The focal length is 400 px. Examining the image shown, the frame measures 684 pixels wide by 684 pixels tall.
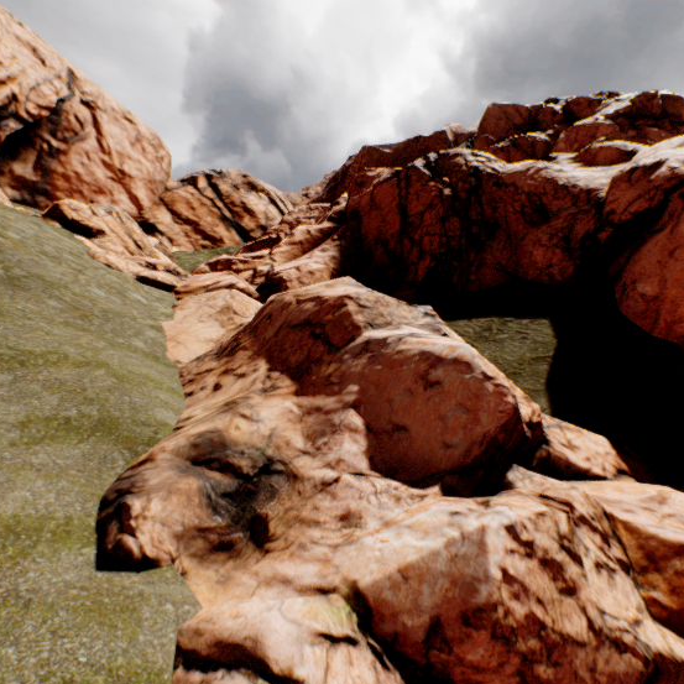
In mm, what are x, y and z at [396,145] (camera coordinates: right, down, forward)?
(9037, -33040, 66100)

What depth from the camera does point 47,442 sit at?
8854 mm

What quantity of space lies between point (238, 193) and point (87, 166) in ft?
59.7

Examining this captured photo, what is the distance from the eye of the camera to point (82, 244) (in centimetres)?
2567

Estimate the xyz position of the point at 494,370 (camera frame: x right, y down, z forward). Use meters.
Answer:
(3.68, 0.68, 9.74)

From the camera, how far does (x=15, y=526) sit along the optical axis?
22.3ft

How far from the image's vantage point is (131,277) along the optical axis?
24.1 meters

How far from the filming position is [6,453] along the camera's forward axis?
318 inches

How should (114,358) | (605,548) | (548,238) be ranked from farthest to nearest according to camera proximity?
1. (548,238)
2. (114,358)
3. (605,548)

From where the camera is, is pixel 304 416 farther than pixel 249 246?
No

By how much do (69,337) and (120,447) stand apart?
569 centimetres

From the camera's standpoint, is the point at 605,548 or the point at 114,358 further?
the point at 114,358

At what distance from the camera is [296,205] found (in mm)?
65638

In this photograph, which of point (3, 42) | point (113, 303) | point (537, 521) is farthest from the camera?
point (3, 42)

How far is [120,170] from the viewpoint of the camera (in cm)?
4301

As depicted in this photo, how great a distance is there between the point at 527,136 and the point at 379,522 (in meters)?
59.4

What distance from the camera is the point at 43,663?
520 cm

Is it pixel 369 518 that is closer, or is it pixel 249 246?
pixel 369 518

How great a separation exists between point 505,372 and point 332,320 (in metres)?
10.7

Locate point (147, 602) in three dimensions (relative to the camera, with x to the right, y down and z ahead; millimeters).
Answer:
(-3261, 4365, 6611)

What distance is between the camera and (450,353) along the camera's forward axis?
33.7ft

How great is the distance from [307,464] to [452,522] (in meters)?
3.59

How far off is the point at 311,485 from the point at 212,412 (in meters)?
3.82
